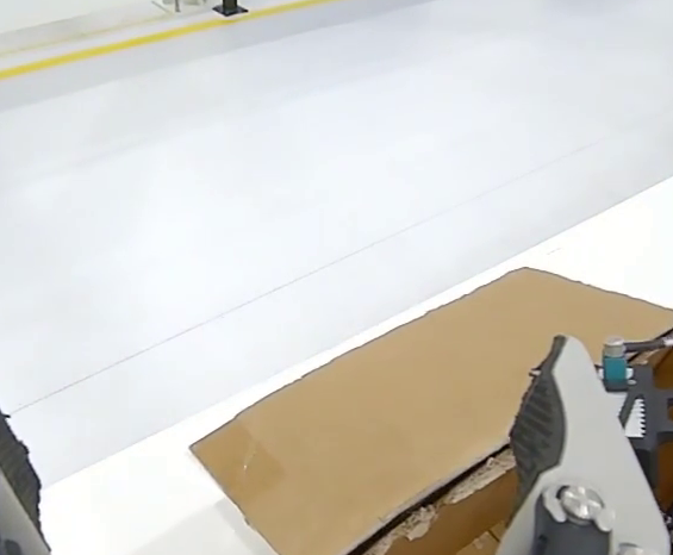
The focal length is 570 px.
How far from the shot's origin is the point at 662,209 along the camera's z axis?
2.614 feet

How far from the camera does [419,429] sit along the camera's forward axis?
309 mm

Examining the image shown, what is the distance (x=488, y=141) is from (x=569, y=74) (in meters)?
0.800

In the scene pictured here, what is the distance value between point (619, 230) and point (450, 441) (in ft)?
1.811

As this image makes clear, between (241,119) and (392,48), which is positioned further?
(392,48)

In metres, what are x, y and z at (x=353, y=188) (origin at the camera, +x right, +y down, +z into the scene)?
(0.052, -0.290, 1.921)

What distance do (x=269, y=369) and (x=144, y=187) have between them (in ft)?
2.733

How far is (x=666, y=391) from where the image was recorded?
304 millimetres

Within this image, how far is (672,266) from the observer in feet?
2.337

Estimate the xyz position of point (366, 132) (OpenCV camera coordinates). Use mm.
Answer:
(108, -538, 2195)

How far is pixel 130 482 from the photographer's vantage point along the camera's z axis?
419 millimetres

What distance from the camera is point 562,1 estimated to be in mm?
3429

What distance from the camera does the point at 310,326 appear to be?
147.2 centimetres

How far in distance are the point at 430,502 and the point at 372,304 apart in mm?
1272

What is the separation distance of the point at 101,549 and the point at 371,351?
0.241m

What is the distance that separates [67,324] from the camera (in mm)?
1376

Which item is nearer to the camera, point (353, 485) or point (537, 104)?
point (353, 485)

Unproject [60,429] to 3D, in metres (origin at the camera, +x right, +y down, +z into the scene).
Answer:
(-0.602, 0.331, 1.162)

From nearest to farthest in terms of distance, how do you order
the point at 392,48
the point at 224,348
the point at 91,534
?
the point at 91,534
the point at 224,348
the point at 392,48

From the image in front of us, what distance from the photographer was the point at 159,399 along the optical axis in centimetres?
125.4

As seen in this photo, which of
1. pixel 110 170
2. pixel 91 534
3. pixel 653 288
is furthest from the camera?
pixel 110 170

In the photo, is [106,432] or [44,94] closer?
[106,432]

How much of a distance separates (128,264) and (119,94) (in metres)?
1.037
